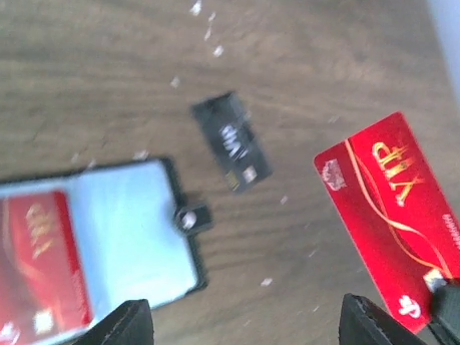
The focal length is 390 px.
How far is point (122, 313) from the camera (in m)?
0.083
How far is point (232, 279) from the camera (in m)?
0.315
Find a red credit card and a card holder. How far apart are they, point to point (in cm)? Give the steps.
Red credit card: pixel (384, 190), depth ~ 17.0 cm
Card holder: pixel (136, 254), depth ~ 26.3 cm
Offset in the image plane ~ 14.0 cm
Depth offset = 26.3 - 17.0 = 9.3 cm
Total distance = sqrt(offset in the image plane**2 + depth offset**2) = sqrt(14.0**2 + 9.3**2) = 16.8 cm
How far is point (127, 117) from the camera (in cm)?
29.7
